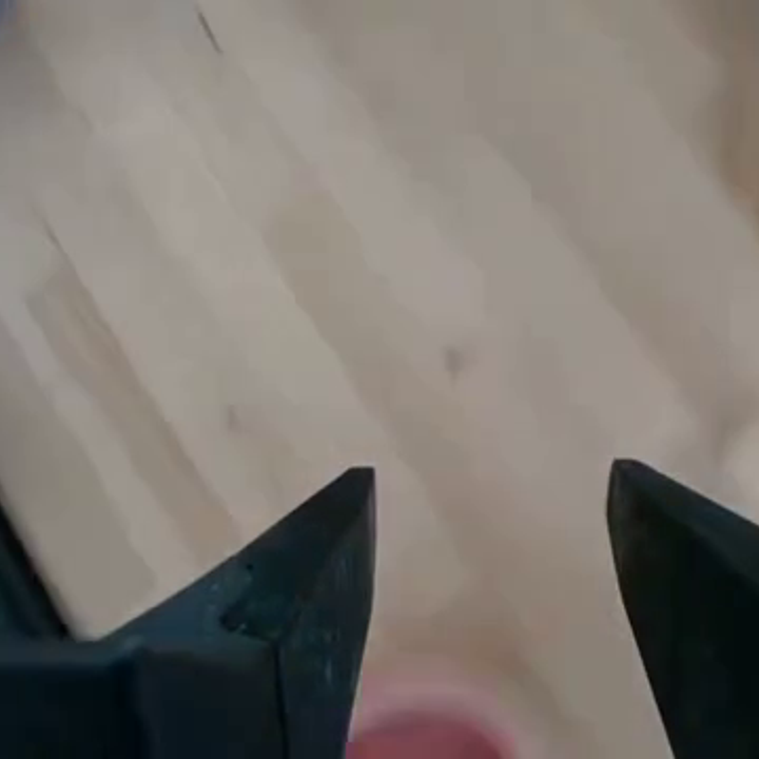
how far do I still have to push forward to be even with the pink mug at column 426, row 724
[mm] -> approx. 161 mm
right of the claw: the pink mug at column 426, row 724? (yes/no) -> no
